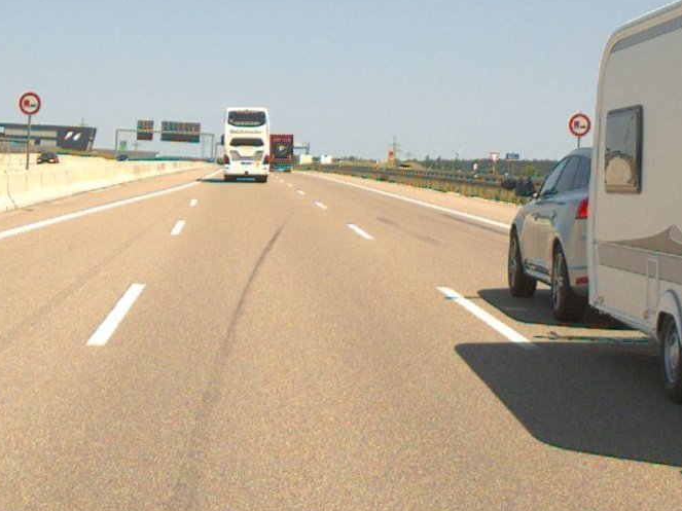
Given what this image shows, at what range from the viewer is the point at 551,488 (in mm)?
7820

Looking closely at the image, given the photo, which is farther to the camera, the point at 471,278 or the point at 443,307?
the point at 471,278

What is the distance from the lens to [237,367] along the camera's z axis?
12.0 m

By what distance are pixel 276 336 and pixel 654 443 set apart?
17.9ft

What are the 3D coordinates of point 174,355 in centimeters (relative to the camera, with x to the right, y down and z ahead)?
(-124, 71, 1242)

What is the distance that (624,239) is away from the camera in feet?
40.2

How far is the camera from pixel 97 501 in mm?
7336

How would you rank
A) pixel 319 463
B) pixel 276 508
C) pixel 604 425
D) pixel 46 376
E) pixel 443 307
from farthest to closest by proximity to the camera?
1. pixel 443 307
2. pixel 46 376
3. pixel 604 425
4. pixel 319 463
5. pixel 276 508

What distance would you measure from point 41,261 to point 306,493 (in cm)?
1580

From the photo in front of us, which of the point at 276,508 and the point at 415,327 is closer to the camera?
the point at 276,508

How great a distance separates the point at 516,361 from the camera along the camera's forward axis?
1266cm

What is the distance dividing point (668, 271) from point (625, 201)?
48.4 inches

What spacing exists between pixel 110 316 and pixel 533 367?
185 inches

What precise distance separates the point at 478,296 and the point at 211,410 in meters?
8.82

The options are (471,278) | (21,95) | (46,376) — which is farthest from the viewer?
(21,95)

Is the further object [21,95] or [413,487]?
[21,95]

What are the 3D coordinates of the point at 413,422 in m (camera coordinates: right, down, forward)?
(0.41, 0.91, 9.60)

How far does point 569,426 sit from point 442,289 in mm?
9602

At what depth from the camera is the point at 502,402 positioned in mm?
10466

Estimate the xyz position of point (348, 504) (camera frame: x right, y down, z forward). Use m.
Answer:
(0.03, 1.04, 7.40)

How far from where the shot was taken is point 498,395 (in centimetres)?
1084

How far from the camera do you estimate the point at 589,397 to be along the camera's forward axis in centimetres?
1085

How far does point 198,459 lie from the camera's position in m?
8.36
